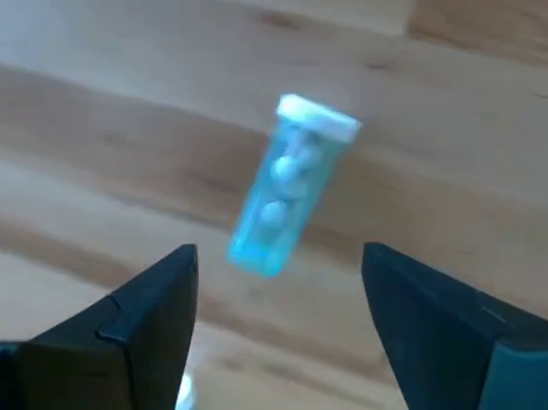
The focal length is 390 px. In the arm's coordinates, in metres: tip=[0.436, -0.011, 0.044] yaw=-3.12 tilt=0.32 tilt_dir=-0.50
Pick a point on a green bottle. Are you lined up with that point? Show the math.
Green bottle: at (288, 198)
Spot straight below the gripper: (309, 214)
Gap right in the picture: about -0.009 m
Gap up in the picture: about 0.006 m
Picture right, in the arm's axes = (cos(yaw), sin(yaw)) = (cos(-3.12), sin(-3.12)) = (-1.000, -0.022)
Picture up, in the arm's axes = (-sin(yaw), cos(yaw)) = (0.022, -1.000)
Move = gap right * picture right + gap up * picture up = -0.009 * (-1.000, -0.022) + 0.006 * (0.022, -1.000) = (0.009, -0.006) m
New position = tip + move = (0.436, -0.011) + (0.009, -0.006) = (0.445, -0.017) m
Distance to move = sqrt(0.009^2 + (-0.006)^2) = 0.011 m
Lined up (within 0.02 m)? 0.011 < 0.02, so yes
